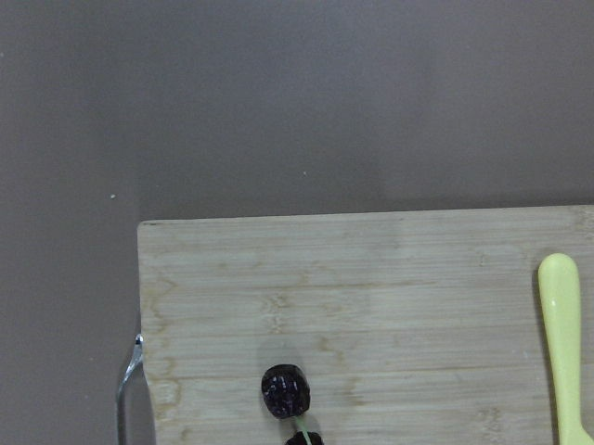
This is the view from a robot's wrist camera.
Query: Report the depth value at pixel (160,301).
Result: 23cm
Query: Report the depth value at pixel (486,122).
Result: 25cm
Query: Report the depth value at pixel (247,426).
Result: 23cm
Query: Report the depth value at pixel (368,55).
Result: 25cm
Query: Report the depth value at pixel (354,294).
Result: 23cm
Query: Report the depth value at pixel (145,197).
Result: 25cm
